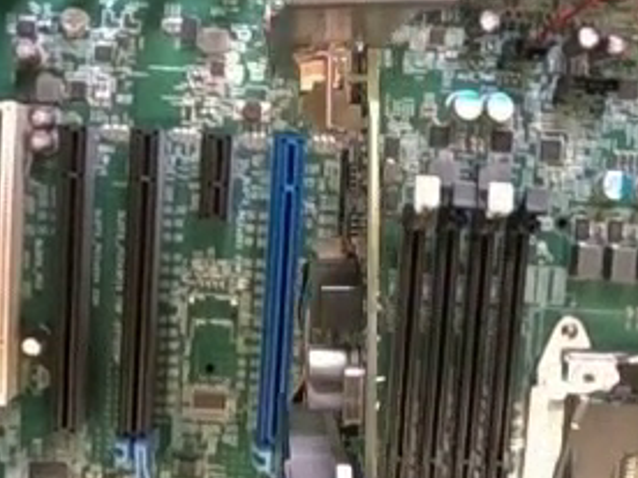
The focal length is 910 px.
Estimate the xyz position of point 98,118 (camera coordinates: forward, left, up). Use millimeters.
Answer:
(263, 65, 35)

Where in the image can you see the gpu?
[327,402]

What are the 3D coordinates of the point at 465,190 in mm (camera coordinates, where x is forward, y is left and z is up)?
(255, -40, 13)

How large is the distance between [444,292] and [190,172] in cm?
8.2

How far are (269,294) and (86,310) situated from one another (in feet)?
0.17

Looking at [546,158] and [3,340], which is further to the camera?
[546,158]

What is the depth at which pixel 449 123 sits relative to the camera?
272 millimetres

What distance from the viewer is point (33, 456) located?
0.27 m

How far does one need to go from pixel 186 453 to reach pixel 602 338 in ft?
0.43

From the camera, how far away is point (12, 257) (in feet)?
0.83

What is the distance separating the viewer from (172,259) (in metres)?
0.27

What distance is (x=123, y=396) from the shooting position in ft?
0.85

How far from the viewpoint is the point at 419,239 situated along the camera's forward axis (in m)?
0.27

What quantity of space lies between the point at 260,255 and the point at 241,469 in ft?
0.21

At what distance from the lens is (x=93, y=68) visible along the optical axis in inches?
10.34

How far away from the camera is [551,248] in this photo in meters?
0.28
